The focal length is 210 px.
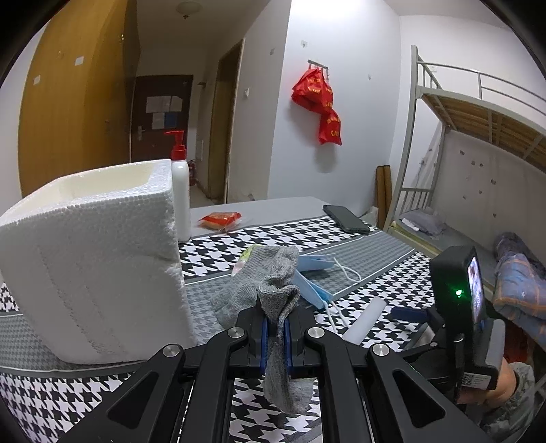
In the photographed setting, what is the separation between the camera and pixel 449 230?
57.50 inches

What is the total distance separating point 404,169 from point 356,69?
107.6cm

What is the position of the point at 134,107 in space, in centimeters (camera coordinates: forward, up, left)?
(242.4, 218.0, 235.0)

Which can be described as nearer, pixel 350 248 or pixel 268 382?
pixel 268 382

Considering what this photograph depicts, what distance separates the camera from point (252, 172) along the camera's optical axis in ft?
5.48

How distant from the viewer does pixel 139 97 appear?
2.39m

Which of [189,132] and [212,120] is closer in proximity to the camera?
[212,120]

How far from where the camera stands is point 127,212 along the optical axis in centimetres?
9.8

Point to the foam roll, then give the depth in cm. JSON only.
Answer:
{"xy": [365, 317], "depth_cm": 23.0}

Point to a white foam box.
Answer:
[91, 258]

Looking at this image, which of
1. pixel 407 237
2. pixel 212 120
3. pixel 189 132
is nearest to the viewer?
pixel 407 237

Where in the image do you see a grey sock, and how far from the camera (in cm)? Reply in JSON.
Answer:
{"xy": [278, 306], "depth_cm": 9.2}

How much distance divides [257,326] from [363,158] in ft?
7.13

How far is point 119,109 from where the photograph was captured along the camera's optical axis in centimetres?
160.6

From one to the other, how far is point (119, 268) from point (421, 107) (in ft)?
8.81

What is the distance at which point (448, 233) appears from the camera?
1377mm

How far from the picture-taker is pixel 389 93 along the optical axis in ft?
5.45

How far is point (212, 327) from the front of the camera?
0.21m

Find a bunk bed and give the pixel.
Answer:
(493, 126)

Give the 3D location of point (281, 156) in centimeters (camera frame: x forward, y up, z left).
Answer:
(141.8, 57.2, -5.1)

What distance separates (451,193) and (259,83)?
6.885 feet
